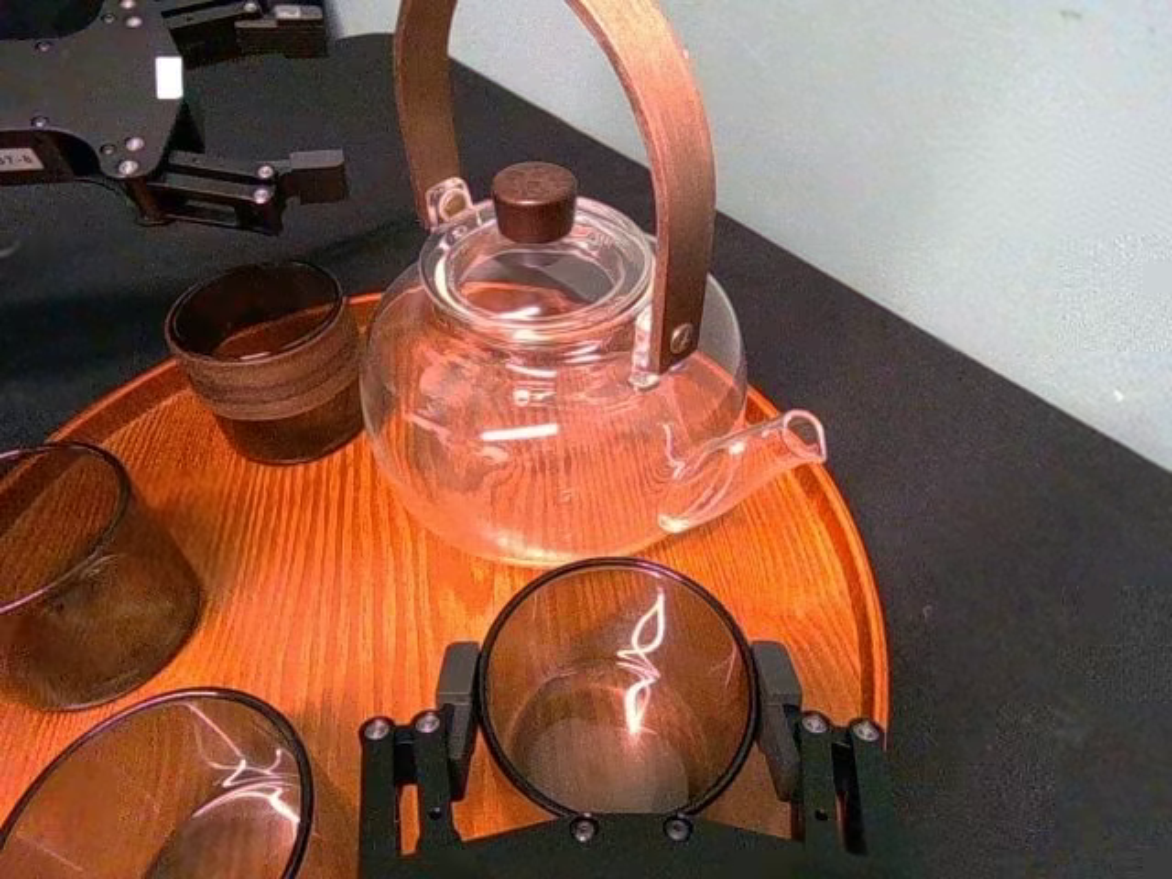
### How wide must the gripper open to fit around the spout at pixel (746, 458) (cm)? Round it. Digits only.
2

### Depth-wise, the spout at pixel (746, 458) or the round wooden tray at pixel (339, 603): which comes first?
spout

